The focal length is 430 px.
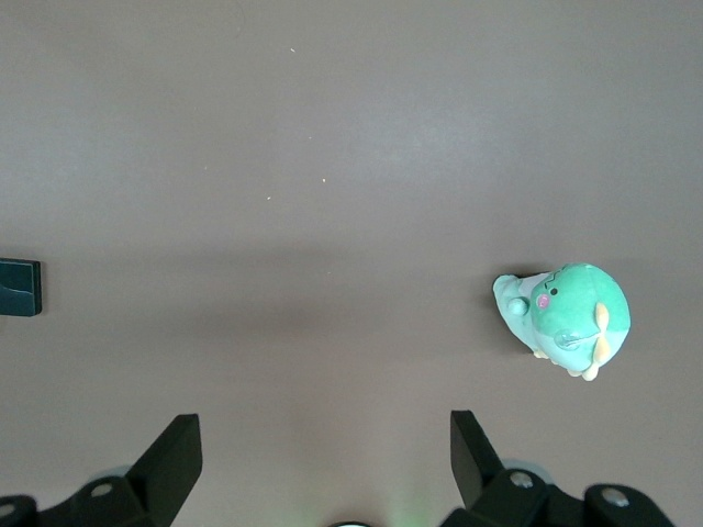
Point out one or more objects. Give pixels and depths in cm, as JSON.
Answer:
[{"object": "green plush toy", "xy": [565, 316], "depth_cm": 46.2}]

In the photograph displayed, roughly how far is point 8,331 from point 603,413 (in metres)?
0.941

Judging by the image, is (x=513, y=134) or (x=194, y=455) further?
(x=513, y=134)

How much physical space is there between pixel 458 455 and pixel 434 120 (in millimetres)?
516

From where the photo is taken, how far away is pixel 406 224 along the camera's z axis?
0.615 m

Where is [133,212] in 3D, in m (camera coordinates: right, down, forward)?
(-0.322, -0.077, 0.617)

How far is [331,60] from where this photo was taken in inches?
22.59

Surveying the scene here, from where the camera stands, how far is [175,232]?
2.039 ft

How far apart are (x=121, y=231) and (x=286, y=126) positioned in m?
0.288

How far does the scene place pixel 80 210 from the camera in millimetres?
617

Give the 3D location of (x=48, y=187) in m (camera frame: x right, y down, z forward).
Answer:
(-0.444, -0.113, 0.611)

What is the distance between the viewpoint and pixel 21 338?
2.153ft

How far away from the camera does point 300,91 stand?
582mm

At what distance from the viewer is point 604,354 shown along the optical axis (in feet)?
1.494

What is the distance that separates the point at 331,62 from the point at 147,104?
262mm

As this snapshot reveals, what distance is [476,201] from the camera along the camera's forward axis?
60.6cm

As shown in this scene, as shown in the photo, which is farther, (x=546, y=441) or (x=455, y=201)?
(x=546, y=441)

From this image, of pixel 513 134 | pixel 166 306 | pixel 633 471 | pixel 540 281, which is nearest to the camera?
pixel 540 281
